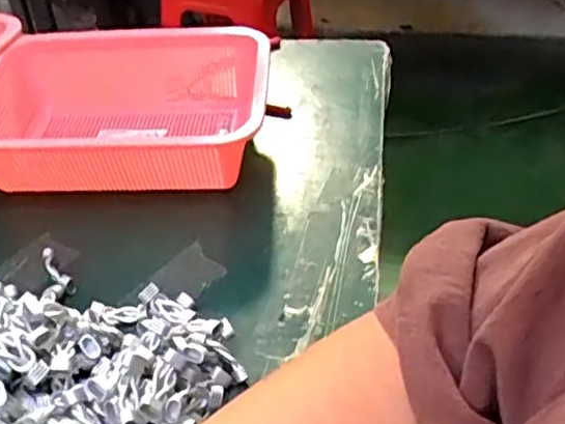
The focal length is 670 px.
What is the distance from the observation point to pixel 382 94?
2.253 feet

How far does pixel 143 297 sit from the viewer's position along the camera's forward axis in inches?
18.47

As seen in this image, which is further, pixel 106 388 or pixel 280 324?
pixel 280 324

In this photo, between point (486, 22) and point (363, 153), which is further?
point (486, 22)

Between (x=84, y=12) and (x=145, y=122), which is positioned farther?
(x=84, y=12)

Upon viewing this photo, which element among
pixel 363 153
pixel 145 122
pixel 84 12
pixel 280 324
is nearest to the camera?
pixel 280 324

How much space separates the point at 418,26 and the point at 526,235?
226.9 centimetres

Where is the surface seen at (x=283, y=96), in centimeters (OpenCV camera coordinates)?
(0.1, -11.6, 67.3)

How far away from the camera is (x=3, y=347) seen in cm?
38.1

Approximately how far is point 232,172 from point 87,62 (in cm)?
20.8

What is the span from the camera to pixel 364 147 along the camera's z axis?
0.62 m

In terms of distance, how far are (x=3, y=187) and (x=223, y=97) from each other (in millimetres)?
228

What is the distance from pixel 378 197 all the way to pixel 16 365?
0.32 m

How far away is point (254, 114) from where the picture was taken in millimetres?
516

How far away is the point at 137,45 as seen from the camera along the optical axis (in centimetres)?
65.9

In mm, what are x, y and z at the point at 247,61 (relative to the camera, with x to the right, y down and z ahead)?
(-34, -146, 648)

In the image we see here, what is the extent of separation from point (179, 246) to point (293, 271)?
0.10m

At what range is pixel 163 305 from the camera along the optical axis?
47.0cm

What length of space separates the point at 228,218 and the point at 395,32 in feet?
6.73

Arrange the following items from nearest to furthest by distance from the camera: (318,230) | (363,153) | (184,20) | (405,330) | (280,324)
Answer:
(405,330) < (280,324) < (318,230) < (363,153) < (184,20)

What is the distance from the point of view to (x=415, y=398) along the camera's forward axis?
0.961 ft

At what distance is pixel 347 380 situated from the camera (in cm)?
31.4

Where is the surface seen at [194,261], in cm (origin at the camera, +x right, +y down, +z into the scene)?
(-6.8, 3.9, 51.4)
